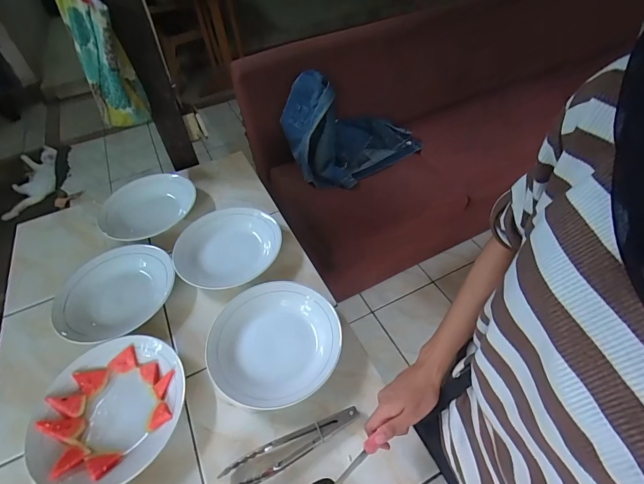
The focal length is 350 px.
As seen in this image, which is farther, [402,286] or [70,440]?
[402,286]

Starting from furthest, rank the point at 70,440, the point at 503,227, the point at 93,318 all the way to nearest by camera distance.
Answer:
the point at 93,318 → the point at 70,440 → the point at 503,227

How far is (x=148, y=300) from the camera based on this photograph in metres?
0.679

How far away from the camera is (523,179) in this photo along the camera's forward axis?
1.246 ft

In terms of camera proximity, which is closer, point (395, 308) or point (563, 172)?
point (563, 172)

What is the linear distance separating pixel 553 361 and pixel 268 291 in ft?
1.656

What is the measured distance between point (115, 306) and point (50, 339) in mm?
120

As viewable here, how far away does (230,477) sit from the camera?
49.6 cm

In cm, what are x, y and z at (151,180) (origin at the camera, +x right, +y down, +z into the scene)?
(-42.6, -15.4, 88.5)

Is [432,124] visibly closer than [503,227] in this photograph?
No

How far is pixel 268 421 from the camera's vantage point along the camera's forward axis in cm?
54.5

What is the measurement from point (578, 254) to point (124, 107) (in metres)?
0.883

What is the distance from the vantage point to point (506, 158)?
59.53 inches

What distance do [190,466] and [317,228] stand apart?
0.917 m

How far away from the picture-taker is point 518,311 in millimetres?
249

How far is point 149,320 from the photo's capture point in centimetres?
64.3

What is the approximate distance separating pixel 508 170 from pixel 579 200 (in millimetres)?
1428

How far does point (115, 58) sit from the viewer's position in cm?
71.9

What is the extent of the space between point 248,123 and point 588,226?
1.420 m

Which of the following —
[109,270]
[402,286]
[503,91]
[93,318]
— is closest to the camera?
[93,318]

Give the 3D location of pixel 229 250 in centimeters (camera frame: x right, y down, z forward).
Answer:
(-19.9, 1.8, 75.9)

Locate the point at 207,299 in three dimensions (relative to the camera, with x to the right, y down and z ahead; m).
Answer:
(-0.217, 0.109, 0.670)

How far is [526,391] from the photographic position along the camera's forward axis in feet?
0.838
